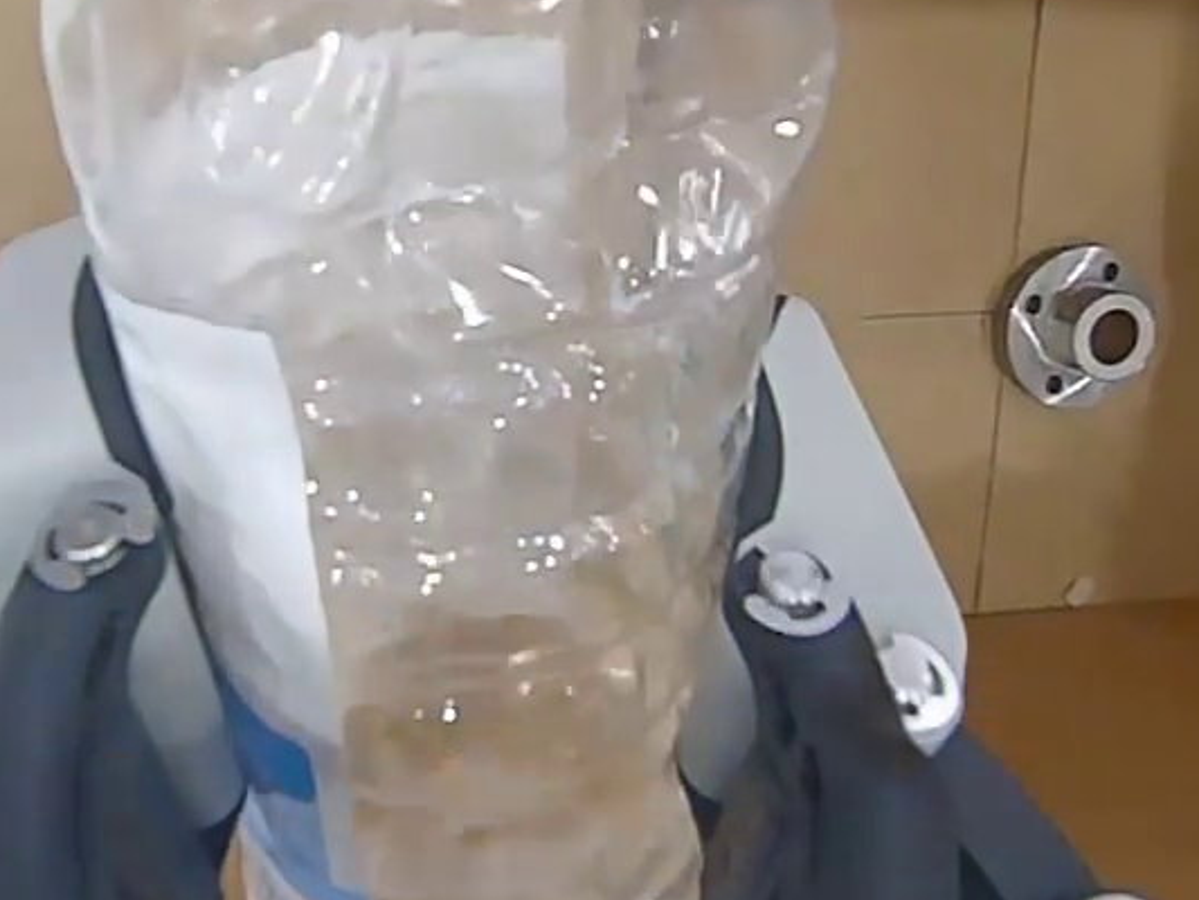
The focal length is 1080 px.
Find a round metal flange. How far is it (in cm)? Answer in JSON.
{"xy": [1074, 329], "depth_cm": 32.3}
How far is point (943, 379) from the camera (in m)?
0.334
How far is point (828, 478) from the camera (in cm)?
10.4
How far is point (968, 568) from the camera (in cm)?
34.7
